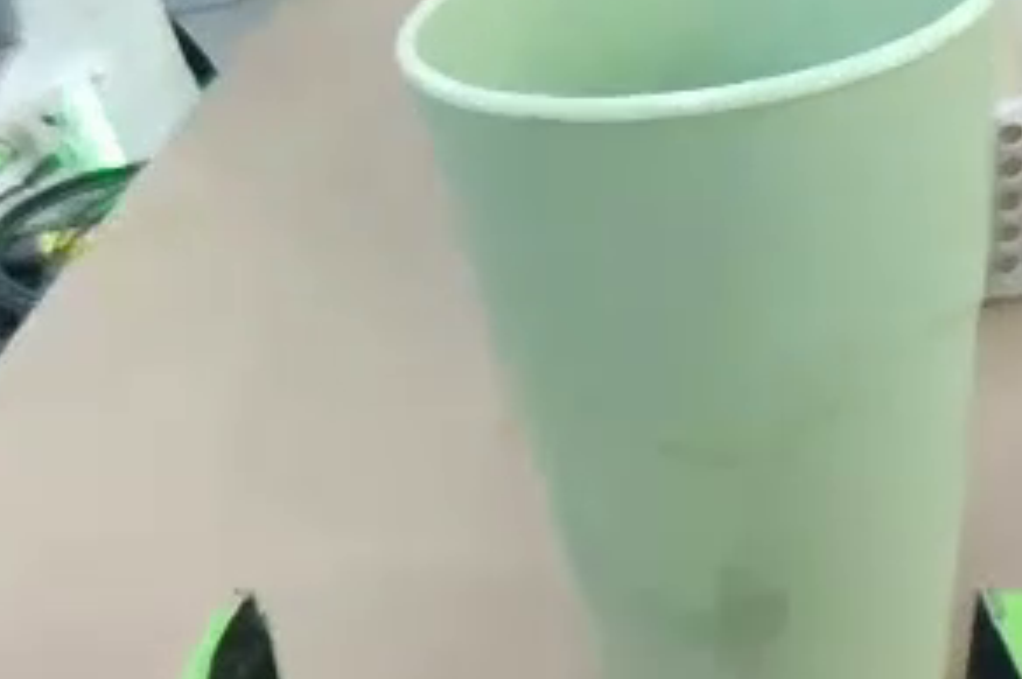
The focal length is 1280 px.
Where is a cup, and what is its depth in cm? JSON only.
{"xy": [708, 117], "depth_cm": 14.0}
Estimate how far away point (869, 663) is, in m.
0.201
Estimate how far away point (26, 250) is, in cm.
80.4
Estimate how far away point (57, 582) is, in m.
0.328
